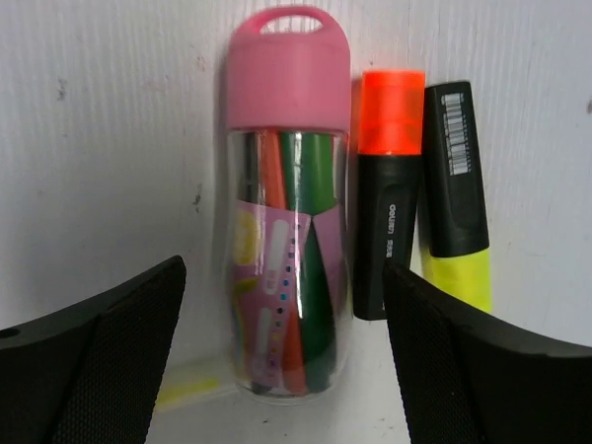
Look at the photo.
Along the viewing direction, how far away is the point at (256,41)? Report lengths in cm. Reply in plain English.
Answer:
Seen from the camera, the point at (256,41) lies at a depth of 12.3 centimeters.
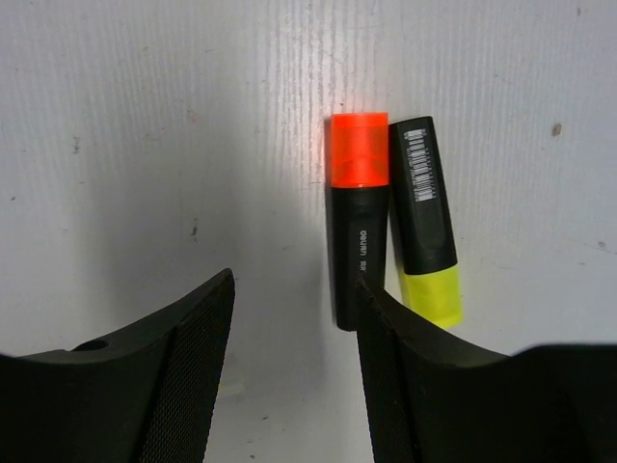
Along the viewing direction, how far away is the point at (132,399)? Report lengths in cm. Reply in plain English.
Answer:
Seen from the camera, the point at (132,399) lies at a depth of 6.5 centimeters.
